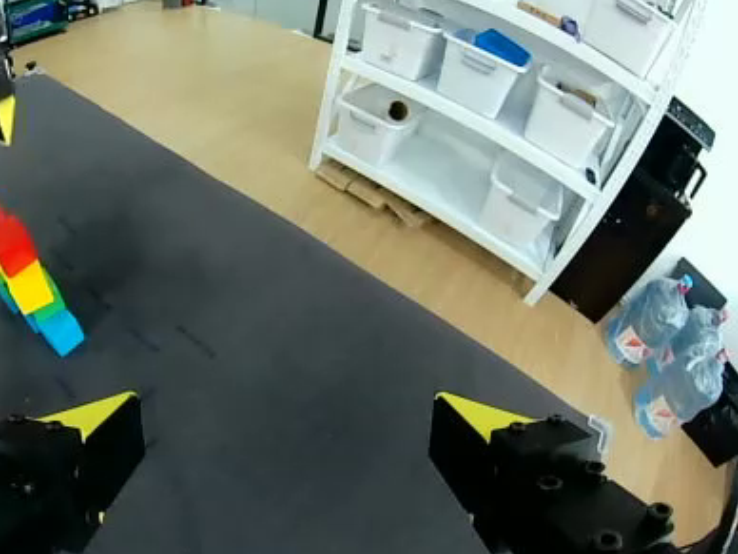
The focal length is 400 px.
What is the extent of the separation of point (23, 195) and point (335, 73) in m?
1.28

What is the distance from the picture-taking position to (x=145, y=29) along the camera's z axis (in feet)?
7.96

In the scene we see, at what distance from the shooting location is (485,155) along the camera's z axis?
1.71 meters

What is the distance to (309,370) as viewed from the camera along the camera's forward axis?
0.34m

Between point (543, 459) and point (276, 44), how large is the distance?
3205 mm

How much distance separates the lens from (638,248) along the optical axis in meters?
1.30

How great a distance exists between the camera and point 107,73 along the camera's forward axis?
6.150ft

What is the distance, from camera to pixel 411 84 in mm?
1274

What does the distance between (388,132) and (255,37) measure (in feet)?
6.68

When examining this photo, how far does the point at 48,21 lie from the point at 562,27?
3.66 metres

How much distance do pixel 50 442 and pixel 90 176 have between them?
48.4cm

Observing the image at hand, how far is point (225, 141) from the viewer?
5.521 ft

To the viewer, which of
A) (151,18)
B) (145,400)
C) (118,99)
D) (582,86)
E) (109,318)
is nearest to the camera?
(145,400)

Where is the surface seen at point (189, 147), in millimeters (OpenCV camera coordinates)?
(-785, -578, 1591)

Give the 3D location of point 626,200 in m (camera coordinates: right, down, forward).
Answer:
(0.957, -0.258, 1.235)

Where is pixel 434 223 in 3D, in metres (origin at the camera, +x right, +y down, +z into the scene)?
(0.279, -0.221, 1.676)

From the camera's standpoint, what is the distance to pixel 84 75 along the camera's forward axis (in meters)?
1.82

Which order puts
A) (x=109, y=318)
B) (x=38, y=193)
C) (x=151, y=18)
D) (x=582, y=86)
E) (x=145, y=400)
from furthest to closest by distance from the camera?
(x=151, y=18) → (x=582, y=86) → (x=38, y=193) → (x=109, y=318) → (x=145, y=400)

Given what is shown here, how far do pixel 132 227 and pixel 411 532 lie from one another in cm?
40.6

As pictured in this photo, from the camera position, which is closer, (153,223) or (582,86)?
(153,223)

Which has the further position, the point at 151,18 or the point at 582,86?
the point at 151,18

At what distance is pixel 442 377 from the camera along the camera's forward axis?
1.221 feet

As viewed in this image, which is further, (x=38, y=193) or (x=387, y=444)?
(x=38, y=193)
